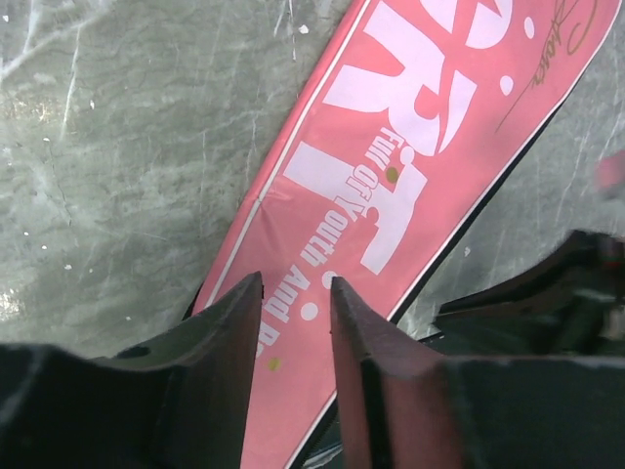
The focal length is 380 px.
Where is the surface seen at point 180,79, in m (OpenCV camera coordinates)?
(-0.077, -0.093, 0.225)

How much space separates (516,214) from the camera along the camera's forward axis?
0.40m

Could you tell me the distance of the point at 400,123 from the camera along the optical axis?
0.27 metres

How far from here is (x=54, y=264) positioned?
0.675 feet

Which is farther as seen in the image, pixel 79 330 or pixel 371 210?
pixel 371 210

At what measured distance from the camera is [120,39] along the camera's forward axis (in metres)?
0.21

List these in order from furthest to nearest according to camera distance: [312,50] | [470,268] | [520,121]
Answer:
[470,268] → [520,121] → [312,50]

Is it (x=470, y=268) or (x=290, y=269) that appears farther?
(x=470, y=268)

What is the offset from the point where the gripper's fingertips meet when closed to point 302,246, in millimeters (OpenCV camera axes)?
(0, -11, 99)

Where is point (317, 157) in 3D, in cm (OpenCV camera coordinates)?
(0.5, -5.3, 25.7)

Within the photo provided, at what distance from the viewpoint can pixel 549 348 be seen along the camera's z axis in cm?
24.3

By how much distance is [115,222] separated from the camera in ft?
0.71

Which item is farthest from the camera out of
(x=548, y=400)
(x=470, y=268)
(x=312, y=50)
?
(x=470, y=268)

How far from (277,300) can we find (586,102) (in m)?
0.44

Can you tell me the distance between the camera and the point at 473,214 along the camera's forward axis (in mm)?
323

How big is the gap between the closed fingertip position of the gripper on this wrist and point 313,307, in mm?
100

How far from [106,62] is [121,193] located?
2.82 inches

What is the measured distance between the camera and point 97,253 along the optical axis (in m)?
0.21

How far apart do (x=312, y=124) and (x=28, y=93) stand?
0.16 metres

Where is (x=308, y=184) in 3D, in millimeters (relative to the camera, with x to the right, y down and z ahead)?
(-2, -35, 255)

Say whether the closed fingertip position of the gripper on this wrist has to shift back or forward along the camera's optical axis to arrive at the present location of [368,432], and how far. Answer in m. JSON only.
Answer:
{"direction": "back", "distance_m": 0.088}

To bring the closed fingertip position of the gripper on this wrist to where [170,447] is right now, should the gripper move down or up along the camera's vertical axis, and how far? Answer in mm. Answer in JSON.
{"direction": "down", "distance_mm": 18}

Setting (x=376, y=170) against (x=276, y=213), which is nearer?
(x=276, y=213)

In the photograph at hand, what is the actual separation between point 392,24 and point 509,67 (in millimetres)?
114

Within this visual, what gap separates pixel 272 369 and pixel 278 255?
2.77 inches

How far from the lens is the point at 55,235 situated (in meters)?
0.20

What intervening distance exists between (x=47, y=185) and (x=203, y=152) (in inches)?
3.35
